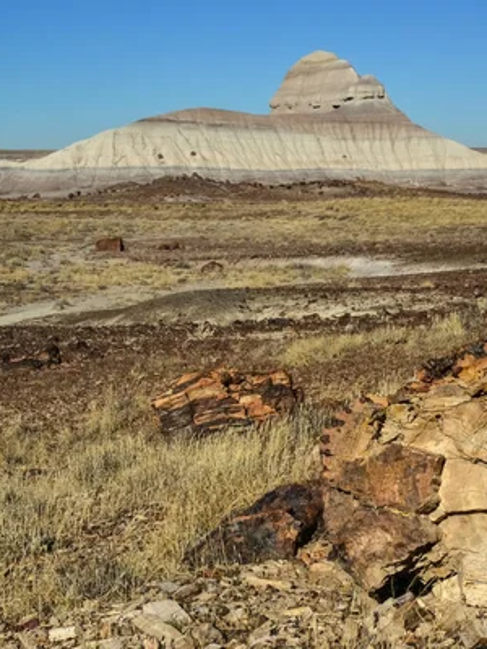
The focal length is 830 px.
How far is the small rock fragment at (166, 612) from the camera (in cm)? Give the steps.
Edge pixels: (141, 607), (191, 619)
Real size ≈ 23.4 cm
Size in pixels = √((191 - 141)² + (619 - 607)²) = 51 px
Distance from the camera = focal length · real size / size in pixels = 830 · 23.4 / 51 = 380.8 cm
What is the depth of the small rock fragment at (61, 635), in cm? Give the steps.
Edge pixels: (47, 636), (78, 632)
Real size ≈ 14.0 cm
Size in pixels = √((78 - 47)² + (636 - 632)²) = 31 px
Distance from the camera = focal length · real size / size in pixels = 830 · 14.0 / 31 = 374.8 cm
